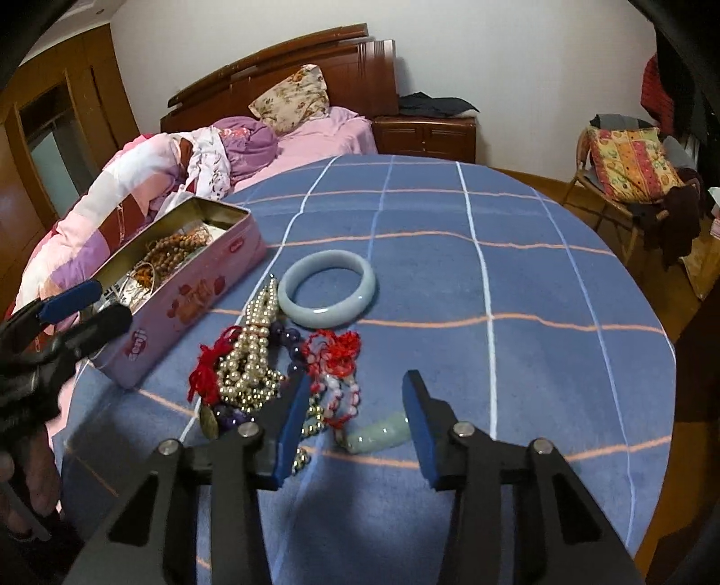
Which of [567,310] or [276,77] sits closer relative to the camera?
[567,310]

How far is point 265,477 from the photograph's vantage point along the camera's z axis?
2.43 inches

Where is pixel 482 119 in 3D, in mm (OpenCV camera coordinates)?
(801, -1154, 1255)

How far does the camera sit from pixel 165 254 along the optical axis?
262mm

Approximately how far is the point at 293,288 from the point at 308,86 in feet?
4.90

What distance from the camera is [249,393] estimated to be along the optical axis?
154 mm

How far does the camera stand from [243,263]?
24.0 cm

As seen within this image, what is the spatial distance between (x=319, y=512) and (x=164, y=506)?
90 millimetres

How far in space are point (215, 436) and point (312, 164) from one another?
0.39 meters

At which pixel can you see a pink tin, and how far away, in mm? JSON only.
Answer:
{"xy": [198, 288], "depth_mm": 208}

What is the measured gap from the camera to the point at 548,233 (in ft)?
0.67

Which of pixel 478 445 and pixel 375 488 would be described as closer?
pixel 478 445

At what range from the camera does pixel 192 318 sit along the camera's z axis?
0.697 feet

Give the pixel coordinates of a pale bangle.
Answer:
(326,288)

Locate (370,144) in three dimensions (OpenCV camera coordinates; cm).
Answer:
(9.3, -80.0, 118.1)

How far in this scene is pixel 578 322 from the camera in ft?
0.47

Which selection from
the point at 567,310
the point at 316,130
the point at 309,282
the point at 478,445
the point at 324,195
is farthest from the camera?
the point at 316,130

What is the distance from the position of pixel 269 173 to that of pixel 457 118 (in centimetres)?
100.0

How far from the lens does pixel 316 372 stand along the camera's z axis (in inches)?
6.31
